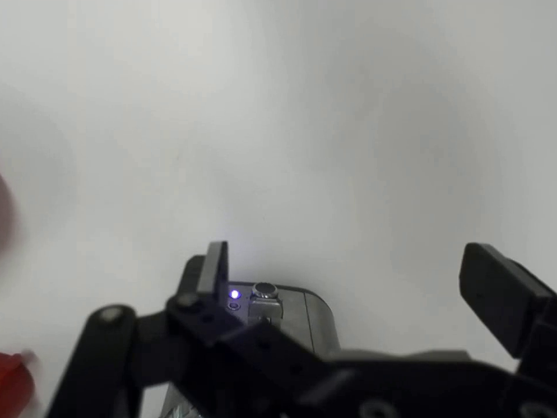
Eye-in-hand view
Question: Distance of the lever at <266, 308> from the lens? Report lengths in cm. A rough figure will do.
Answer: 38 centimeters

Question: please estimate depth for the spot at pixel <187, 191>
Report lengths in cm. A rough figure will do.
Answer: 42 centimeters

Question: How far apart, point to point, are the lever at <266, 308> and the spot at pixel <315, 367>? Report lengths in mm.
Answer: 302 millimeters

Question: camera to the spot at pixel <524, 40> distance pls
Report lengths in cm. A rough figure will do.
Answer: 39 centimeters

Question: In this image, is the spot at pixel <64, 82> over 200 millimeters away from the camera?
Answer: yep

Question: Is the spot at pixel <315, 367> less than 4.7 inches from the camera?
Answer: yep

